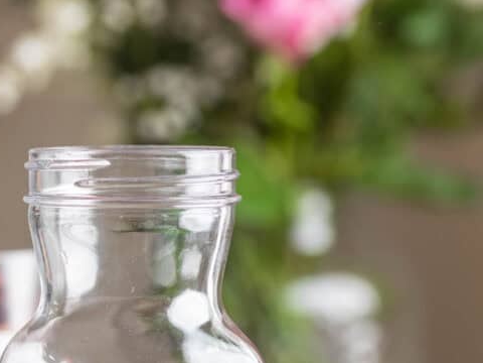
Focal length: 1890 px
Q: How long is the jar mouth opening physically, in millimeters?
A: 63 millimeters.
